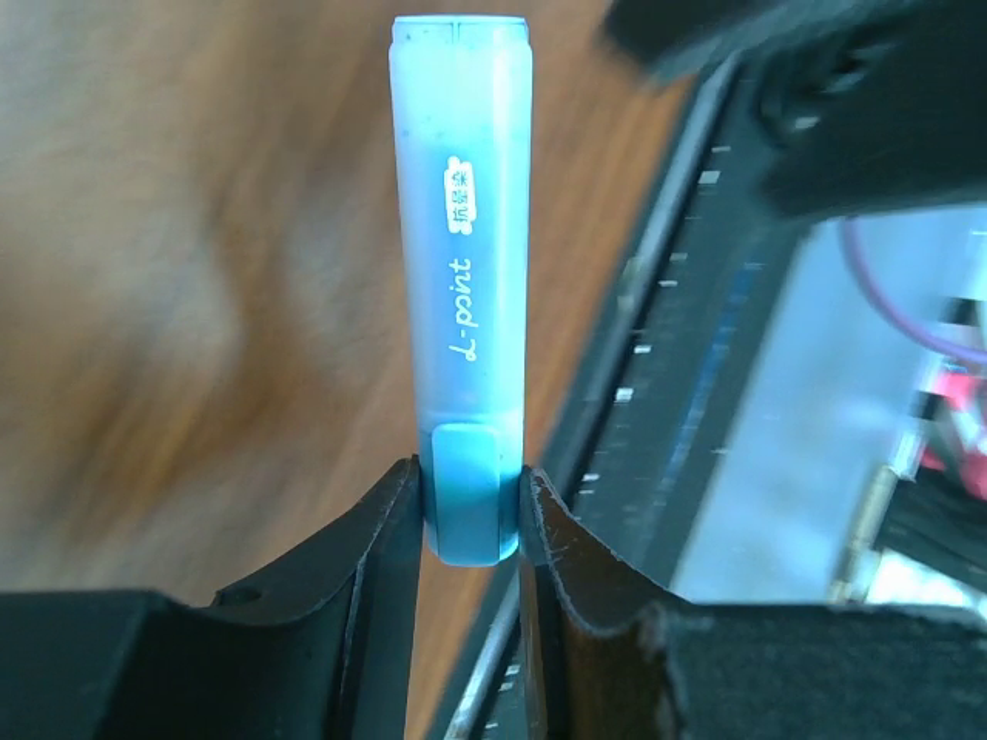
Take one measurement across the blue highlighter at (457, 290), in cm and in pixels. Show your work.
Real size ~ 2.2 cm
Edges: (407, 290), (525, 290)
Apparent size = 525 - 407 = 118 px
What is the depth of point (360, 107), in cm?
16.9
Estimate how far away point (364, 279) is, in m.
0.181
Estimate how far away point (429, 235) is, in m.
0.105
